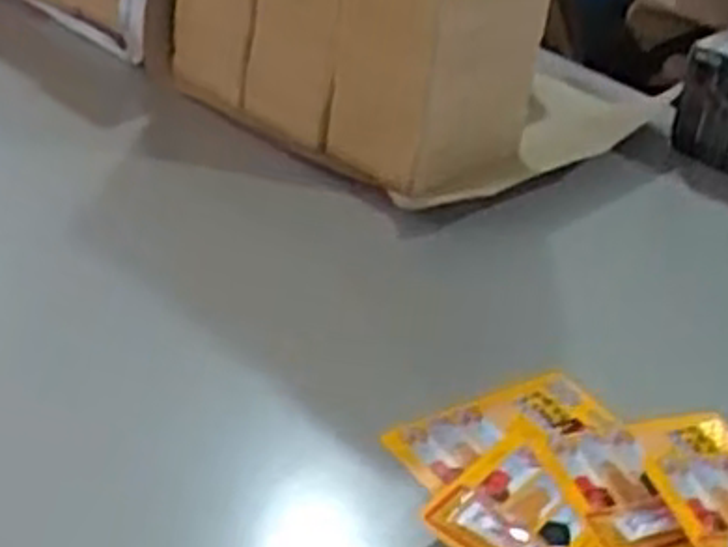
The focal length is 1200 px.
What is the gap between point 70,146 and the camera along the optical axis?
114.9 centimetres

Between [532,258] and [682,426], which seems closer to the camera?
[682,426]

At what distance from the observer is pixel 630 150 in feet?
3.790

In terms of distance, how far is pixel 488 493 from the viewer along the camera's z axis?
72.5 centimetres

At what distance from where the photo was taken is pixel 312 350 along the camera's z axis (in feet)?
3.760

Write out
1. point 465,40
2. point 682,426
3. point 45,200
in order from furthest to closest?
point 45,200
point 465,40
point 682,426

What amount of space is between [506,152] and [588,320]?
0.168m

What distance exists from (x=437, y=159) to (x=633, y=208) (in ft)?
0.608

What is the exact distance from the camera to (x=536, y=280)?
3.436 ft

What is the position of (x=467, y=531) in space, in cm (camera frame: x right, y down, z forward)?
(6.1, 15.2, 70.1)

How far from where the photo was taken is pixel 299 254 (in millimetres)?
1091

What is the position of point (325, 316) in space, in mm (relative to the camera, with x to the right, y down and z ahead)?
(-36, 40, 1126)

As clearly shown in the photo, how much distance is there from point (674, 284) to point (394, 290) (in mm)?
248

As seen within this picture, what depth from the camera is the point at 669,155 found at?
1.168 metres

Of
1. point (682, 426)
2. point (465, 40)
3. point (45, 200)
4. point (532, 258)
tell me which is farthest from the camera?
point (45, 200)

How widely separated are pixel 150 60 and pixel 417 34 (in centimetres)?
37.2

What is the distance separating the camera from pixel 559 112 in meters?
1.244

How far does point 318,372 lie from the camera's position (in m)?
1.163

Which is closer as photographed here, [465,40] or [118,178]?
[465,40]

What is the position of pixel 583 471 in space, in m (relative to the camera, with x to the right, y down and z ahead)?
(0.140, 0.126, 0.758)

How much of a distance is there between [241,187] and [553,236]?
0.278 metres

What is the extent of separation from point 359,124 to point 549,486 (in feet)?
1.592
